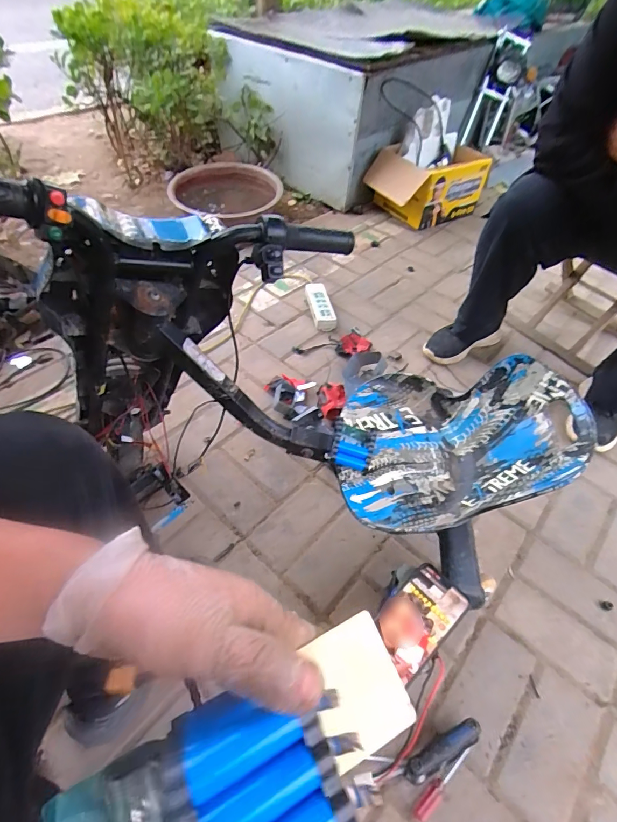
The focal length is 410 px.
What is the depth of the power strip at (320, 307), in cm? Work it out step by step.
Opposite edges: (312, 282), (329, 331)
Physical span: about 15.4 cm
Span in the image = sqrt((329 - 312)^2 + (331 - 282)^2) = 52 px
Depth = focal length * physical span / span in the image = 410 * 15.4 / 52 = 121.4 cm
